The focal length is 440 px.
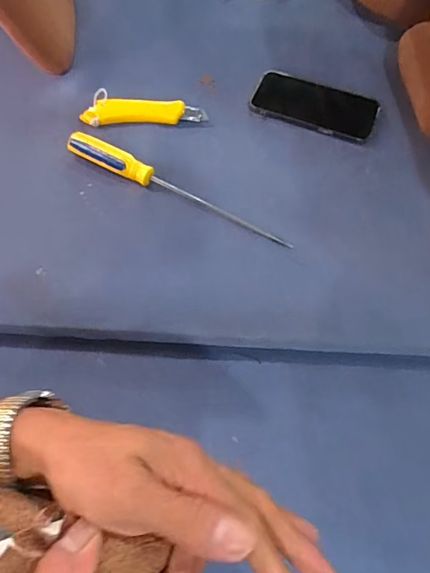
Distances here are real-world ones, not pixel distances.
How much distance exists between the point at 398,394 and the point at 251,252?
0.675 feet

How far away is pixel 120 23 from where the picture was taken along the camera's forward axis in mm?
646

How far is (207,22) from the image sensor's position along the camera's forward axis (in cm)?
64.0

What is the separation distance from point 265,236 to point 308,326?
10.7 cm

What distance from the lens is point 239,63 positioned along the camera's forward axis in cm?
59.5

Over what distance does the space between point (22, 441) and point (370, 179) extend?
1.558ft

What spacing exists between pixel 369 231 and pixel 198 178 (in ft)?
0.687

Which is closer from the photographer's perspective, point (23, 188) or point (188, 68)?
point (23, 188)

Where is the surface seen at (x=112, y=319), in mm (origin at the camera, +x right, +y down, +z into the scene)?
(-110, 32, 461)

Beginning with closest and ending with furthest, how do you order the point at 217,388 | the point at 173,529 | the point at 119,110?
the point at 173,529 → the point at 217,388 → the point at 119,110

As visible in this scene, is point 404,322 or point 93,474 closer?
point 93,474

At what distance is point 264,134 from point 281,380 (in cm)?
30.0

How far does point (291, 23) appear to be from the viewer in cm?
63.6

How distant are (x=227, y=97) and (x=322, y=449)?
17.22 inches

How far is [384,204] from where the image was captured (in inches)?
21.25

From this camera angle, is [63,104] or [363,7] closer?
[63,104]

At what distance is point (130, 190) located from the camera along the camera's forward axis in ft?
1.664

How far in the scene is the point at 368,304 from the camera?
502 mm

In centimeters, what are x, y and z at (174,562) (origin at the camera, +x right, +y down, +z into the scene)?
(-2.3, 14.2, 24.9)

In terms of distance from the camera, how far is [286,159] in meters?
0.531

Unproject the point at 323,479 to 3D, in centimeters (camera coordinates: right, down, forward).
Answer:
(10.2, 18.3, 46.5)

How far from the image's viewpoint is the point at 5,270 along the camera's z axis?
1.574ft

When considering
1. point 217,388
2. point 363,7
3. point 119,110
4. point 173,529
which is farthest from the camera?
point 363,7
